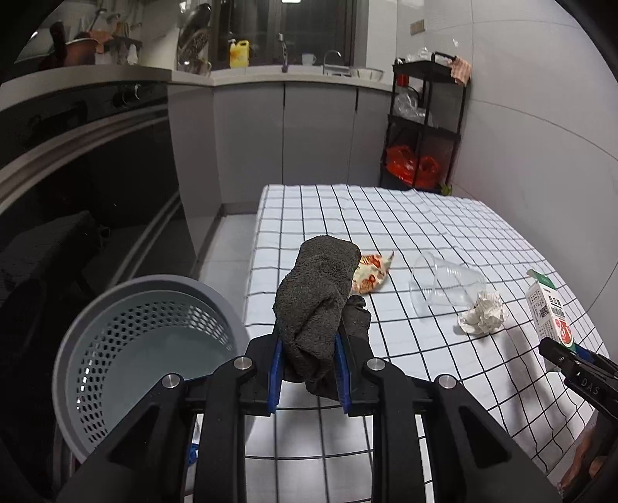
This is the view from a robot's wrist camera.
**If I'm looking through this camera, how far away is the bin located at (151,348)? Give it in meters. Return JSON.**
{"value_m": 0.299}

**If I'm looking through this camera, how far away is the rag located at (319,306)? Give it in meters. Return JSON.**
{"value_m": 0.104}

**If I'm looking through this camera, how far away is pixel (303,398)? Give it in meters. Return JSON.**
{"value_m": 0.188}

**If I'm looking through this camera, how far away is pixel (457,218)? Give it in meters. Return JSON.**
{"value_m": 0.499}

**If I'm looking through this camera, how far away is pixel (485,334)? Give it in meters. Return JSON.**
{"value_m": 0.238}

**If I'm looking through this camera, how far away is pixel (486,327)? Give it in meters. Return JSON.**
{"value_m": 0.224}

